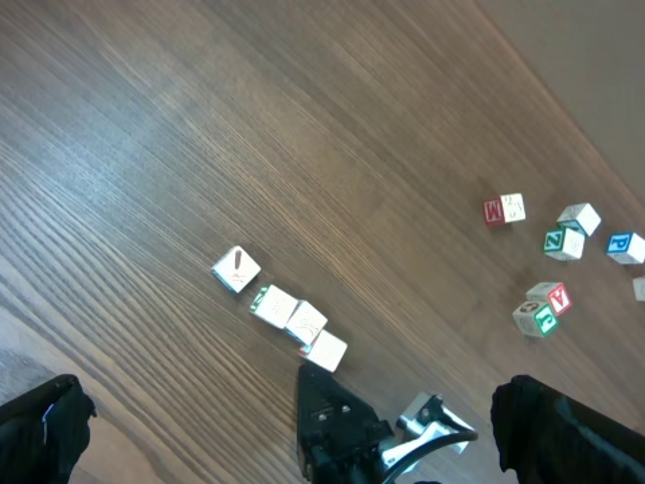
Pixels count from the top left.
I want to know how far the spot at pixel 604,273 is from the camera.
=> Roughly 58 cm
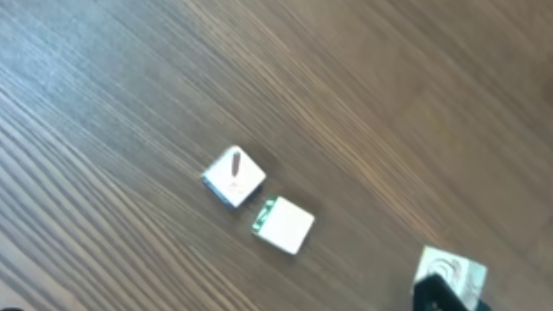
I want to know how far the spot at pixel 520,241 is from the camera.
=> Roughly 47 cm
